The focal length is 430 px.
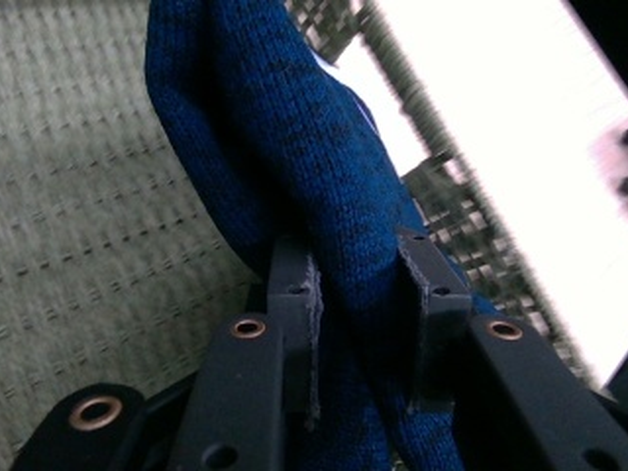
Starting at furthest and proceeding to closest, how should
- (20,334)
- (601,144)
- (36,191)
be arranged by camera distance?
(601,144) > (36,191) > (20,334)

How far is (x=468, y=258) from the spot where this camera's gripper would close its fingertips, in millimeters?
134

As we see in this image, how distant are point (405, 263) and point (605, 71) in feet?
2.250

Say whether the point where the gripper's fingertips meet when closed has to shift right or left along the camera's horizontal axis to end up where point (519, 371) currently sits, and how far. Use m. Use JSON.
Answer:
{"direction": "right", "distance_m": 0.020}

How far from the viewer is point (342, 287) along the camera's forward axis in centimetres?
9.0

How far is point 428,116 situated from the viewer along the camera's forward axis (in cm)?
21.5

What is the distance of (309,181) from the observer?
89 mm

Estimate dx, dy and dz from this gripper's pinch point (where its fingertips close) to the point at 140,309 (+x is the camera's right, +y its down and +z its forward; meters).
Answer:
(-0.103, 0.032, 0.116)

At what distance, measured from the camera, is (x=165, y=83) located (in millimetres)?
97

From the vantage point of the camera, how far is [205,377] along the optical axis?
0.059 metres

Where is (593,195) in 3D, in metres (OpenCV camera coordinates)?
(0.313, -0.045, 0.475)

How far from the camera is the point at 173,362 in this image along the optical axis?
22.7 cm

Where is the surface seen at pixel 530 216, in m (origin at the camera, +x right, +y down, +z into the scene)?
(0.210, -0.018, 0.412)

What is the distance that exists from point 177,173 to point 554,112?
0.448 m

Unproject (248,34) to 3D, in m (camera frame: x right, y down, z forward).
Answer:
(-0.014, -0.042, 0.088)

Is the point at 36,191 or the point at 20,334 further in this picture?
the point at 36,191

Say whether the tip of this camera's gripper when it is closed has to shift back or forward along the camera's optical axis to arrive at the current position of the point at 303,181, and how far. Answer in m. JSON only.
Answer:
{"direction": "back", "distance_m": 0.024}

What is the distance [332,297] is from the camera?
3.75 inches

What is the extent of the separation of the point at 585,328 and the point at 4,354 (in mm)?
444

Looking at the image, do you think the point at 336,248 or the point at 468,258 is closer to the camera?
the point at 336,248

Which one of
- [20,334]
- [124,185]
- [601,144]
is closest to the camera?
[20,334]

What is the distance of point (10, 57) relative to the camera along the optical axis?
0.246 meters

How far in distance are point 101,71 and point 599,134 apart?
1.821 ft

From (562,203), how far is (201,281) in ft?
1.261

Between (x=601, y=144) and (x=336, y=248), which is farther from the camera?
(x=601, y=144)

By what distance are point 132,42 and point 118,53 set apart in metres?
0.014

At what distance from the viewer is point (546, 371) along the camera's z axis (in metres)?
0.060
